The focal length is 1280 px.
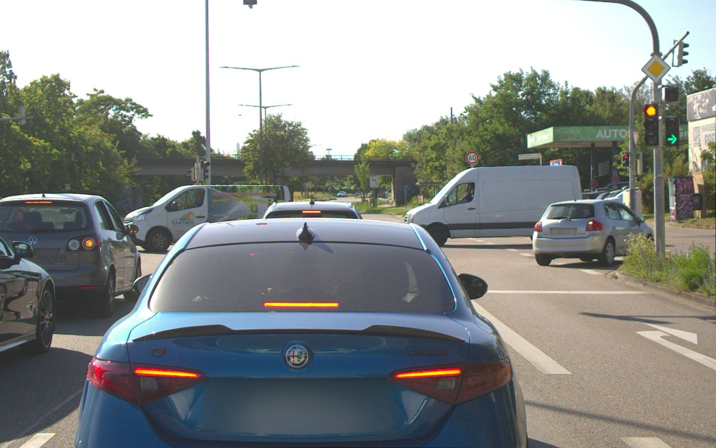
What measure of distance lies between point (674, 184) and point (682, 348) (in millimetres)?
50388

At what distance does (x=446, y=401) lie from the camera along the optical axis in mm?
4662

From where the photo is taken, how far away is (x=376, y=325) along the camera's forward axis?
192 inches

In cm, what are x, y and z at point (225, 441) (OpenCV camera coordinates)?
(-47, 79, 460)

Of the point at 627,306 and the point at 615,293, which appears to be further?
the point at 615,293

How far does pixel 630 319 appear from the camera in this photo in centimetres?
1678

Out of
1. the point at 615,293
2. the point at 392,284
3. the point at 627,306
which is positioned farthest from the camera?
the point at 615,293

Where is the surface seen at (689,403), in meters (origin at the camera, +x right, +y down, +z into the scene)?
(2.56, 1.40, 9.79)

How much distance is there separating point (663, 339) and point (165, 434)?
10608 millimetres

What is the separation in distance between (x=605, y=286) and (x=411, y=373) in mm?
18318

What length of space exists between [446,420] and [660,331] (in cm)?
1116

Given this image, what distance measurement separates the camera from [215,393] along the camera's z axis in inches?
182

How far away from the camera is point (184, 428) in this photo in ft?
15.1

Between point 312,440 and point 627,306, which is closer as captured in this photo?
point 312,440

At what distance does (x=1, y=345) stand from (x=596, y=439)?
617 centimetres

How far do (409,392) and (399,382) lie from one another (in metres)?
0.06

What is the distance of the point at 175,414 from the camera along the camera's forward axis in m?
4.64

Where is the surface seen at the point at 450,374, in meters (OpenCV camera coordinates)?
(0.34, 0.55, 4.60)

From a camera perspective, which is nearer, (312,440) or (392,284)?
(312,440)

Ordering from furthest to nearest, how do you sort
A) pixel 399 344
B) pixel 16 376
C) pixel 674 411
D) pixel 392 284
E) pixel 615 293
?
pixel 615 293
pixel 16 376
pixel 674 411
pixel 392 284
pixel 399 344

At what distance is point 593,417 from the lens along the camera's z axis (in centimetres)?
913

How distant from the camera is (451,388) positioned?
15.4 feet

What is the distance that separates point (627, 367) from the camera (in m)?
11.8
